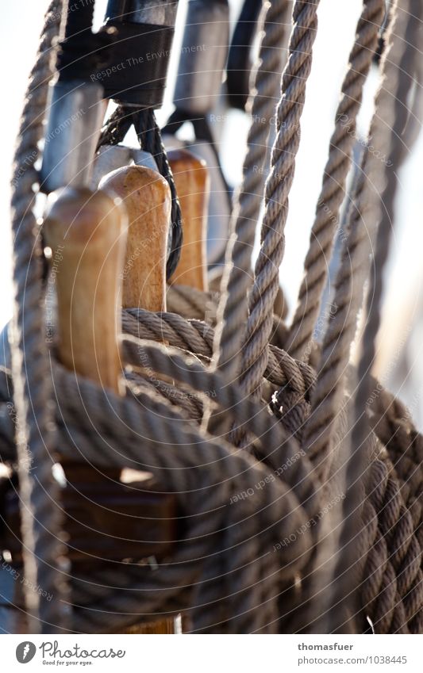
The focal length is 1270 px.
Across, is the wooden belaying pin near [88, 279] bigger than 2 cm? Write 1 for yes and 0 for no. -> 1
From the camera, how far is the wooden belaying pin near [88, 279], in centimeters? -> 75.7
